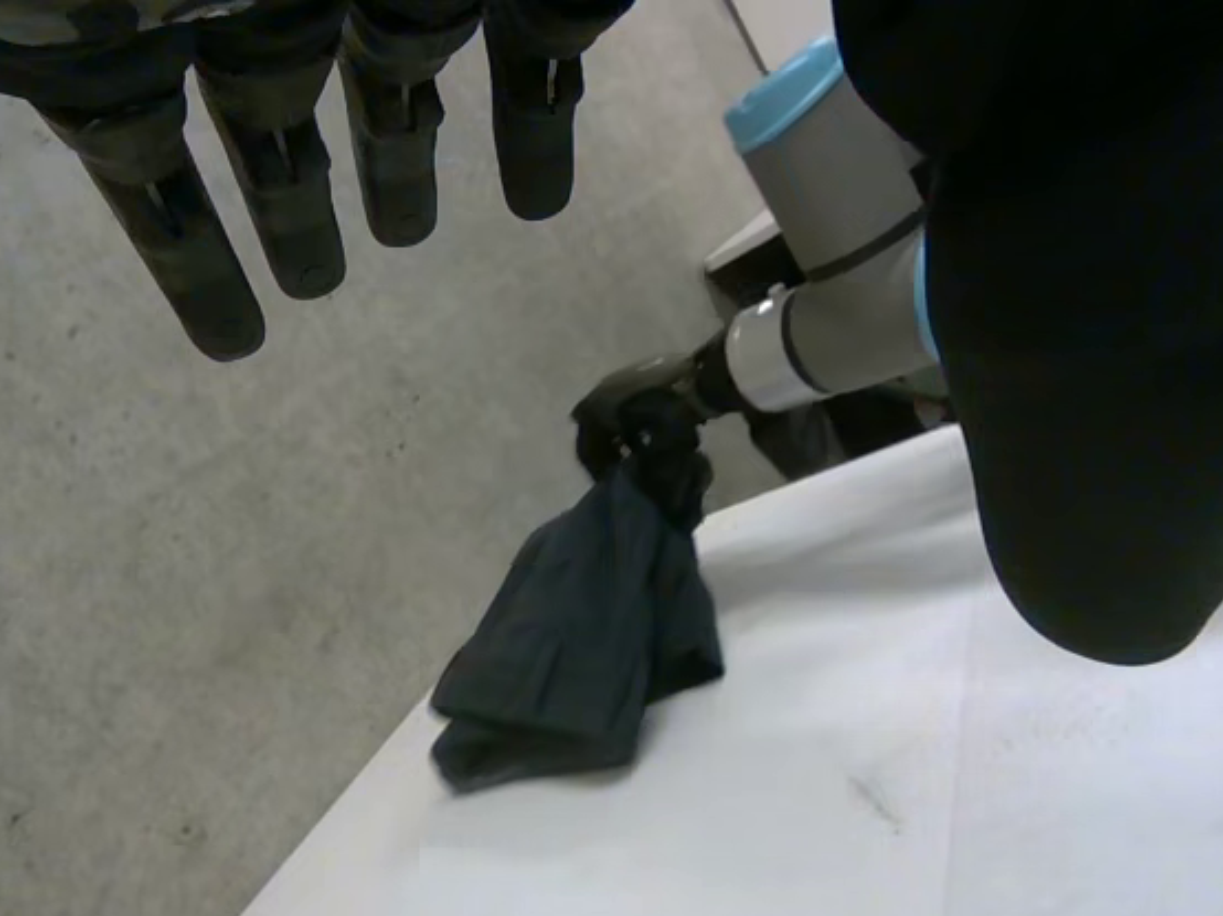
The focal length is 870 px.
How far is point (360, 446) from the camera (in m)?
0.907
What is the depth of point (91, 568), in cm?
66.2
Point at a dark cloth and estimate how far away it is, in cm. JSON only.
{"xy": [597, 627], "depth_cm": 55.5}
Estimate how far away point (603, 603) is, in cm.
56.3
